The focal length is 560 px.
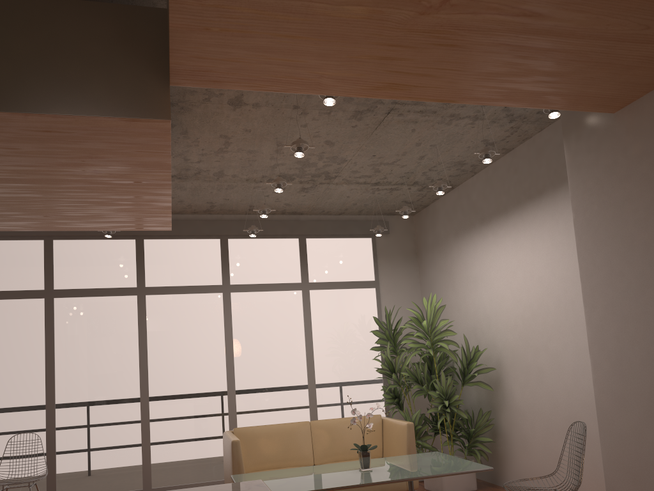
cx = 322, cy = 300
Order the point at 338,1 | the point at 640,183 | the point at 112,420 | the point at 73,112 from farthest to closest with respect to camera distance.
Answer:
the point at 112,420
the point at 640,183
the point at 73,112
the point at 338,1

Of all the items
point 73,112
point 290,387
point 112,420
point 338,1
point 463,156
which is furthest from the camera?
point 290,387

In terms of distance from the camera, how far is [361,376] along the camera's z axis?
738cm

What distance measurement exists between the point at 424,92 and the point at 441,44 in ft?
1.46

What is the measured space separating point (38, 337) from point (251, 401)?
2567 mm

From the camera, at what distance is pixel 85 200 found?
381cm

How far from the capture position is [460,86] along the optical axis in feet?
9.61

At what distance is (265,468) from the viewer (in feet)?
18.6

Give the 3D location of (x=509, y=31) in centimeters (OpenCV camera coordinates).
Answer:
(81, -117, 245)

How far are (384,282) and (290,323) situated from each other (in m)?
1.41

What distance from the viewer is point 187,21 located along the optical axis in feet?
7.34

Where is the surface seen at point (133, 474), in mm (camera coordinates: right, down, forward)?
(-2191, 2018, 6529)

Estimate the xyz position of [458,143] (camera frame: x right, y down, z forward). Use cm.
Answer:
(129, -148, 533)

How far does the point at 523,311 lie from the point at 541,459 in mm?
1413

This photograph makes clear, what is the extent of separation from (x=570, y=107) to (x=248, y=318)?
4.70 meters

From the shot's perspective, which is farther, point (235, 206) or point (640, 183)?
point (235, 206)

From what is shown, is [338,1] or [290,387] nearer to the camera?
[338,1]

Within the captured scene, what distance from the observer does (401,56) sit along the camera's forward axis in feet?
8.53

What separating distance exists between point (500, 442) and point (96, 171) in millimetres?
4765

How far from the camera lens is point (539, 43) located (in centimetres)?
257

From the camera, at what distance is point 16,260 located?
650 centimetres

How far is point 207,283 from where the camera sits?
7.03m

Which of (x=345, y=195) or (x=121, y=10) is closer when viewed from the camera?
(x=121, y=10)
